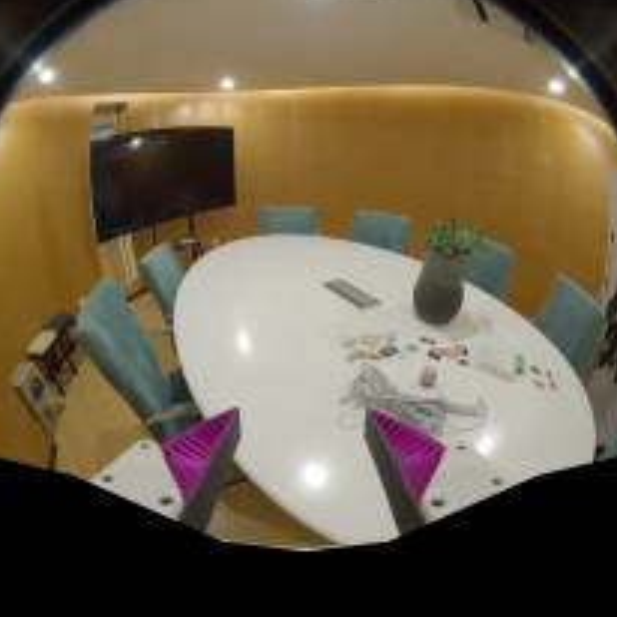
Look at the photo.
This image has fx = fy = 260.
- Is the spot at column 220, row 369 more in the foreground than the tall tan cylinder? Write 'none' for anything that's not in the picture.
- none
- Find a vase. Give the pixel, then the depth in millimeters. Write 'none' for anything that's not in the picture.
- column 441, row 289, 836 millimeters
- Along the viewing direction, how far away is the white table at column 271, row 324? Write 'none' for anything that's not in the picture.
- Approx. 930 millimeters
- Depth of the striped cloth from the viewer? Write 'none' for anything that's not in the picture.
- none
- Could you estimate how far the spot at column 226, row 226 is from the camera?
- Approx. 3453 millimeters
